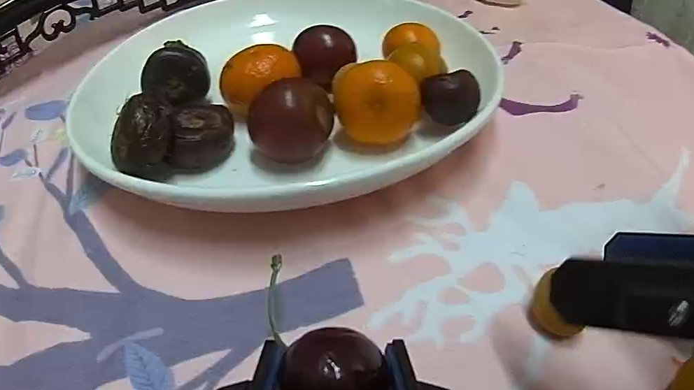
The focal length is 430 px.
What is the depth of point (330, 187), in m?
0.15
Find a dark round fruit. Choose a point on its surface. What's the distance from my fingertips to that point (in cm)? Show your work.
Where the fingertips would meet: pixel (330, 354), depth ≈ 13.1 cm
Dark round fruit: pixel (333, 371), depth ≈ 9.9 cm
Forward = object depth - fingertip depth = 9.9 - 13.1 = -3.2 cm
Right of the fingertips ≈ 0.1 cm
Down from the fingertips ≈ -0.4 cm
Straight-line distance = √(forward² + right² + down²) = √((-3.2)² + 0.1² + (-0.4)²) = 3.2 cm
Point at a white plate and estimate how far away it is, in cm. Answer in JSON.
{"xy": [220, 27], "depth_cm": 29.8}
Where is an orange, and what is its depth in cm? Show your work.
Position in the image: (376, 96)
Edge pixels: (334, 103), (420, 103)
Apparent size = 420 - 334 = 86 px
Physical size ≈ 3.9 cm
Distance = focal length · physical size / apparent size = 430 · 3.9 / 86 = 19.5 cm
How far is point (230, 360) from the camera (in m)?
0.14
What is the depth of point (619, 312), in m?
0.09
